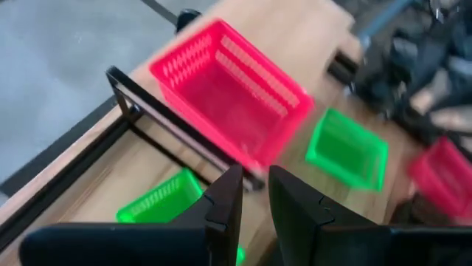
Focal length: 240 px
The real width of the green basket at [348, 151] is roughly 15.5 centimeters.
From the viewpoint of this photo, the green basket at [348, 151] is 51.8 centimeters away.
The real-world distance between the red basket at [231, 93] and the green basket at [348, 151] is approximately 33.4 centimeters.
